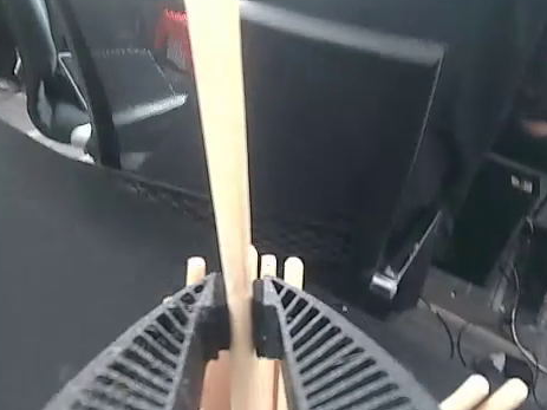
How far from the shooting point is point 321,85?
394 mm

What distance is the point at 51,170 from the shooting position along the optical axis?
46.4cm

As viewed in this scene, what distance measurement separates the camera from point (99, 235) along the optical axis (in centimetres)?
41.5

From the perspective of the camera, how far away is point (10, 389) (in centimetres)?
30.5

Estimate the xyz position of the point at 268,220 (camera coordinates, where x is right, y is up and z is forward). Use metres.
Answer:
(-0.004, -0.014, 0.501)

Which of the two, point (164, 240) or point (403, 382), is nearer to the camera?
point (403, 382)

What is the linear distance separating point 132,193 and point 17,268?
0.393 ft

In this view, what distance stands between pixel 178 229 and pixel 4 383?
174 mm

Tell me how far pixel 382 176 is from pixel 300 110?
0.277 feet

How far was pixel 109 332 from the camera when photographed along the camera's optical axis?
349 mm

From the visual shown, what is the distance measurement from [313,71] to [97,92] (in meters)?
0.271

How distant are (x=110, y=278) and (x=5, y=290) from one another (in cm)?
6.6

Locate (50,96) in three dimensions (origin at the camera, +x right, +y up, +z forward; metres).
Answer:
(-0.308, 0.150, 0.746)

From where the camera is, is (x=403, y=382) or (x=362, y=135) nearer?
(x=403, y=382)

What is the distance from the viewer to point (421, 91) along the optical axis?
367 mm

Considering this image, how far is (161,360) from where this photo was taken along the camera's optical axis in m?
0.100

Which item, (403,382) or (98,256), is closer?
(403,382)

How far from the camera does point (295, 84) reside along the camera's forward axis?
1.317 ft

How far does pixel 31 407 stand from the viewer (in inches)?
11.78

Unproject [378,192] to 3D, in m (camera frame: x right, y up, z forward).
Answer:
(0.087, 0.011, 0.441)

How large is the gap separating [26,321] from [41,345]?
21 mm
